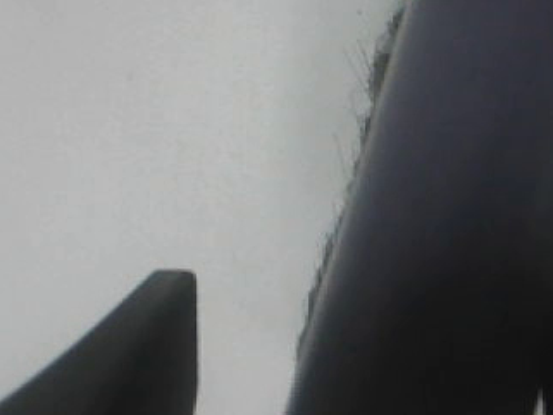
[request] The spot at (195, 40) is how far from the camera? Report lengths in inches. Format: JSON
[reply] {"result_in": 8.5}
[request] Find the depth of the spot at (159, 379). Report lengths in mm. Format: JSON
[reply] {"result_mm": 104}
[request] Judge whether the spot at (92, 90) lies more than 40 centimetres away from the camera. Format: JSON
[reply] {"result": false}
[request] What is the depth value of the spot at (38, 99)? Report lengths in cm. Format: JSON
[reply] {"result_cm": 22.9}
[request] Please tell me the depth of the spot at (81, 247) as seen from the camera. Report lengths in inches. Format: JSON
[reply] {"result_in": 9.3}
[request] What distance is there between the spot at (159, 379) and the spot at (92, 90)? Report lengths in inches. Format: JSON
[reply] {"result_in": 5.3}
